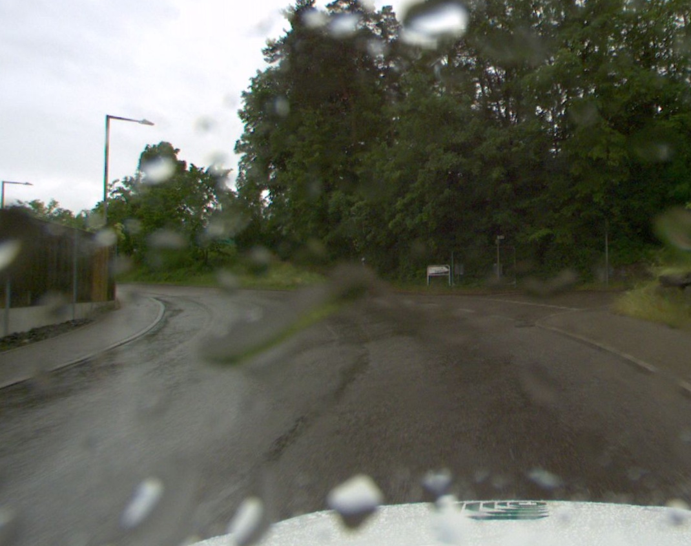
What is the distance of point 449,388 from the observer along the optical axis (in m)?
7.73

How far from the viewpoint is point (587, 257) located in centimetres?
2738

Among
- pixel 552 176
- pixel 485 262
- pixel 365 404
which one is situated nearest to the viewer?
pixel 365 404

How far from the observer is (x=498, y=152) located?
32.9m

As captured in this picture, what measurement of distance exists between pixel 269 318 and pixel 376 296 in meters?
10.4

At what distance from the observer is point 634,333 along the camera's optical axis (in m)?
11.0

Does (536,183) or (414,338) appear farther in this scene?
(536,183)

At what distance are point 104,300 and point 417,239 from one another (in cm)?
1562

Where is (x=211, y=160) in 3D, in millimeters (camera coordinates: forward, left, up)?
(55492, 10265, 9218)

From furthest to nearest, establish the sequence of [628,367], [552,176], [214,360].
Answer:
1. [552,176]
2. [214,360]
3. [628,367]

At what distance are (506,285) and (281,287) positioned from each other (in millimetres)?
14687

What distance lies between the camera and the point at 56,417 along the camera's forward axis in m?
7.45

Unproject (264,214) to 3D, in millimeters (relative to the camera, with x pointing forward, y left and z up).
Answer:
(59317, 6565, 5251)

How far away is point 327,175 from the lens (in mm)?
44350

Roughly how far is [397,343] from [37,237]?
30.0 feet

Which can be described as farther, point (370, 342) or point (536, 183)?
point (536, 183)

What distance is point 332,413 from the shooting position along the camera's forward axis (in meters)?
6.75

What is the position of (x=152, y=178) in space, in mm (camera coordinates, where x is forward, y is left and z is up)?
(62612, 16601, 8618)

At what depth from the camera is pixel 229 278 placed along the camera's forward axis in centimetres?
4724

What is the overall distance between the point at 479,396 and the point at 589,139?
73.4 feet

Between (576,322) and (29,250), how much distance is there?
1243 centimetres

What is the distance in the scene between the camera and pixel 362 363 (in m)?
9.96

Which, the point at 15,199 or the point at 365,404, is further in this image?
the point at 15,199
